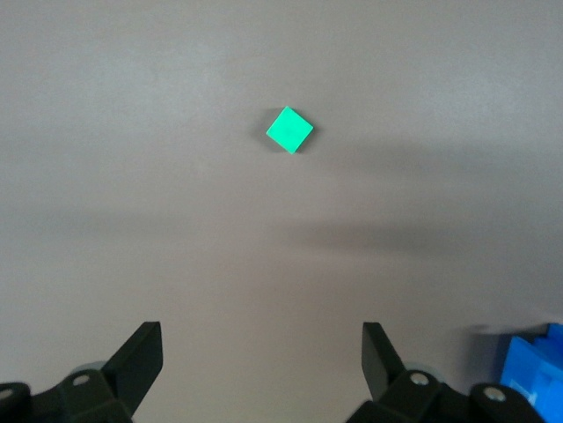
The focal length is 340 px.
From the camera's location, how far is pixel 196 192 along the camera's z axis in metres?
0.389

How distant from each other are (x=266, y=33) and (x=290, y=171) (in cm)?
14.4

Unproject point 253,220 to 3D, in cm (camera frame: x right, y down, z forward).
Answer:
(-3.5, 0.6, 39.6)

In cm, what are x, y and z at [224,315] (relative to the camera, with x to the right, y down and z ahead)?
(-7.4, 12.4, 42.5)

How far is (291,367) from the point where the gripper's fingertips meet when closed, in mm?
308

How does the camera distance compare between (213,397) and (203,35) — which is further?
(213,397)

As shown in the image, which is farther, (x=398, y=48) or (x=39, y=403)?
(x=398, y=48)

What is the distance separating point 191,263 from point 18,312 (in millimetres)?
240

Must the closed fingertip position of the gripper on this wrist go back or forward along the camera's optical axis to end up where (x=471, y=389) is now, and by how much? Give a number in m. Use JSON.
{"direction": "back", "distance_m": 0.065}

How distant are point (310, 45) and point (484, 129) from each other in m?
0.208

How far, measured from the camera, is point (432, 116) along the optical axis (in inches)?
14.36

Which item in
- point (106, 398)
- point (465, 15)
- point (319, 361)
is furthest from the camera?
point (319, 361)

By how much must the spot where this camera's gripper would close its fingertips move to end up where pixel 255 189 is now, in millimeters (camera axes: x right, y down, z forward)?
(-22, -92, 223)

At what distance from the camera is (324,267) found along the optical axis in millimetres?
408

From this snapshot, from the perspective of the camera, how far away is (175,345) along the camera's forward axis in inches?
17.22

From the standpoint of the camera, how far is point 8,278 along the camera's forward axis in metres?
0.422

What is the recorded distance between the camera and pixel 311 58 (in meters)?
0.354

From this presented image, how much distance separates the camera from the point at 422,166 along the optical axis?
37.7cm

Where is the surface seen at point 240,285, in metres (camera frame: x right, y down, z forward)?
(-0.053, 0.086, 0.415)

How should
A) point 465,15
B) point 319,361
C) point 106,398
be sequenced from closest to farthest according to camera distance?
point 106,398, point 465,15, point 319,361

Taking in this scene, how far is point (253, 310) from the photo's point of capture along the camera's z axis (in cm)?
42.3

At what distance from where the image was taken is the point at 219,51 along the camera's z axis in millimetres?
354

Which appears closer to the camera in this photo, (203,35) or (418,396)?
(418,396)

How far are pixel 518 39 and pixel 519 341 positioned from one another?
1.091 feet

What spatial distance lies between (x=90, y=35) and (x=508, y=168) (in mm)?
472

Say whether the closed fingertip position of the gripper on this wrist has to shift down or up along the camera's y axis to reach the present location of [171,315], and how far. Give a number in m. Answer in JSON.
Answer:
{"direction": "down", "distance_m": 0.064}

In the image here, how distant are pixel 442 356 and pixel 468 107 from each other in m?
0.303
